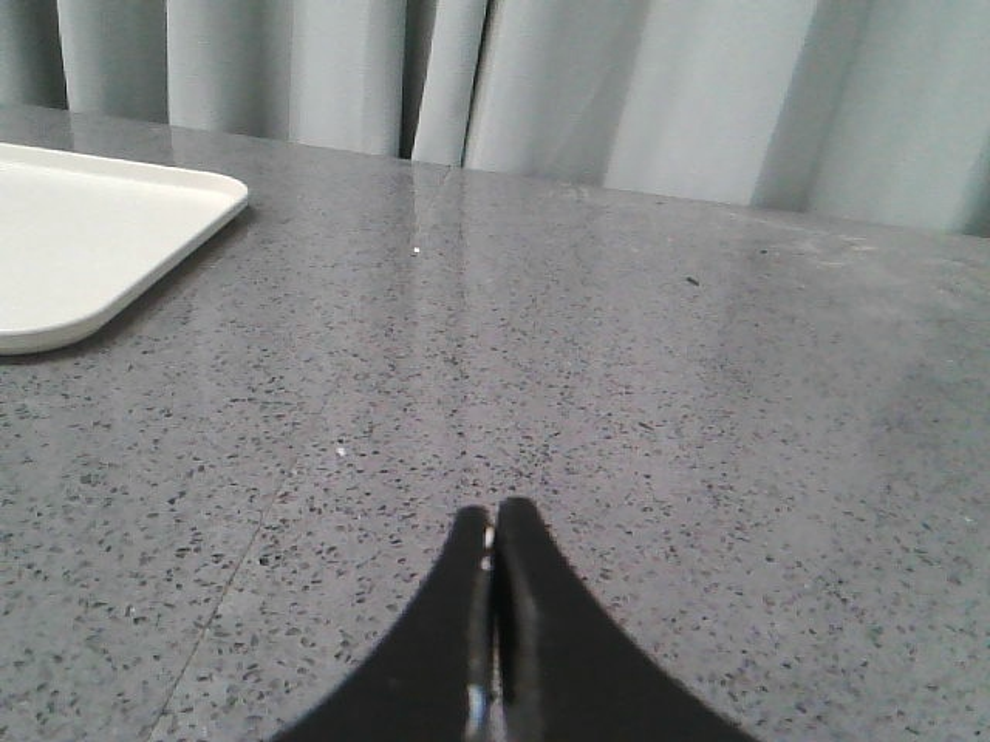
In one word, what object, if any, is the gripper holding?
Nothing
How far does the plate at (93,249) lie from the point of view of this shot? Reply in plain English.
Looks like 37.6 cm.
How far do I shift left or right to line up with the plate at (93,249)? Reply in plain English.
I'd say 19.9 cm to the left.
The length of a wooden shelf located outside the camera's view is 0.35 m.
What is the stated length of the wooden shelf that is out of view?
0.35 m
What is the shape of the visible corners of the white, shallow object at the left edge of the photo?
The visible corners are rounded.
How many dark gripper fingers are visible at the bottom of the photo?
There are two gripper fingers visible.
